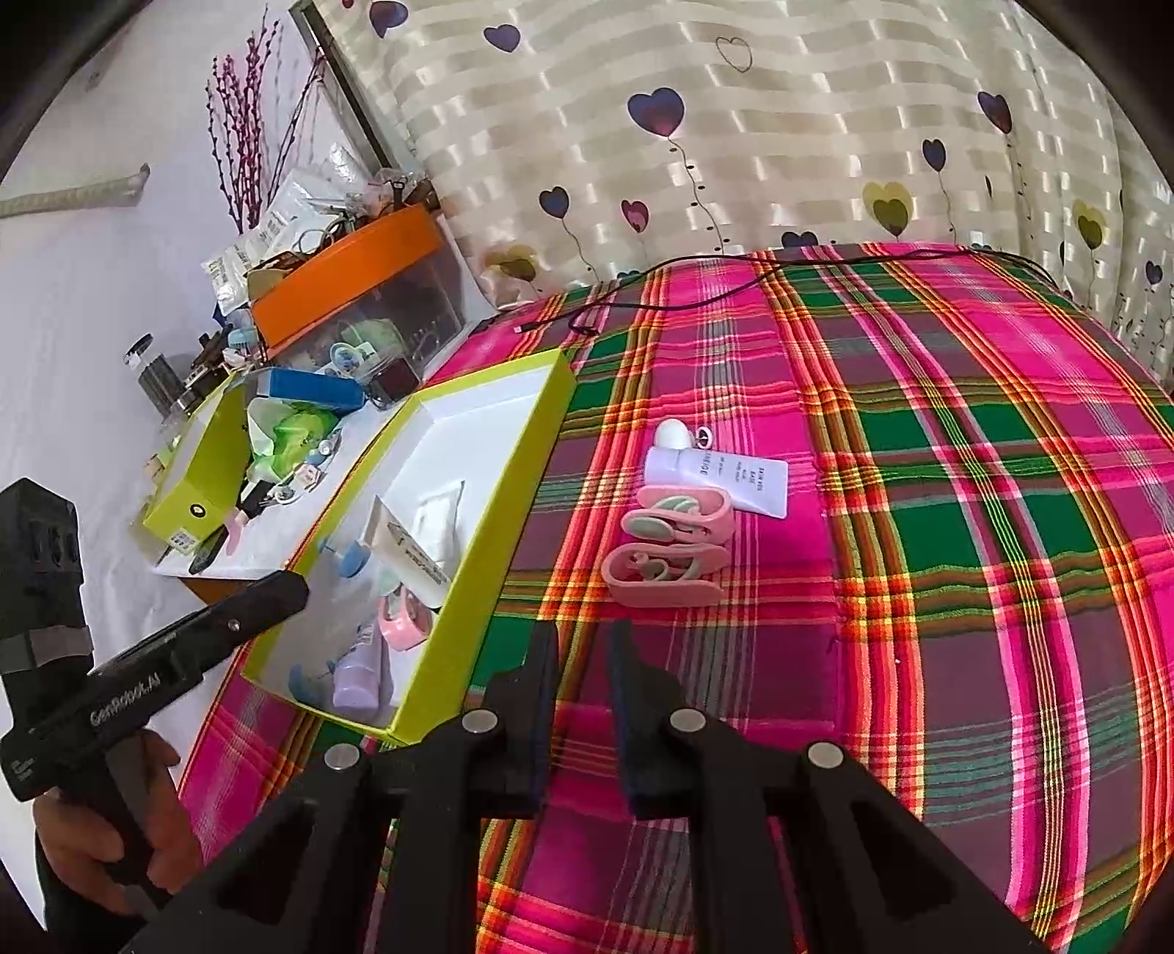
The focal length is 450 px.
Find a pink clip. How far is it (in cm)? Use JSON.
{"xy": [642, 574], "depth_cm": 18.4}
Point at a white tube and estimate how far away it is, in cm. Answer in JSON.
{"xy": [756, 481], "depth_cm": 19.9}
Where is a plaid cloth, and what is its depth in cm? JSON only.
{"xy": [955, 604], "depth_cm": 12.6}
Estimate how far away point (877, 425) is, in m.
0.202
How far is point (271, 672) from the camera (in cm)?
21.8
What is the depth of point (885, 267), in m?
0.335
